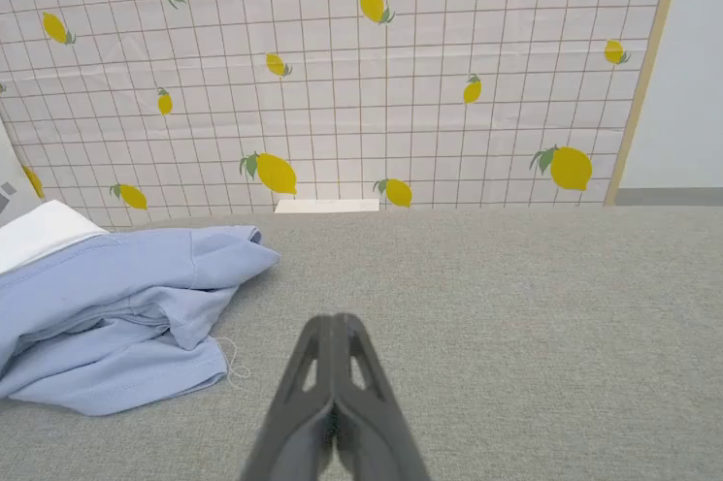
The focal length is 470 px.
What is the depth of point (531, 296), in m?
0.341
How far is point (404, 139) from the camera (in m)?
0.926
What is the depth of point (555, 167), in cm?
92.5
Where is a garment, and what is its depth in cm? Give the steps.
Position in the image: (77, 331)
Edge pixels: (85, 237), (132, 406)
Size in the image = √((132 - 85)² + (406 - 237)²) = 175 px
Physical size ≈ 11.9 cm
Distance from the camera = focal length · physical size / size in the image = 470 · 11.9 / 175 = 32.0 cm
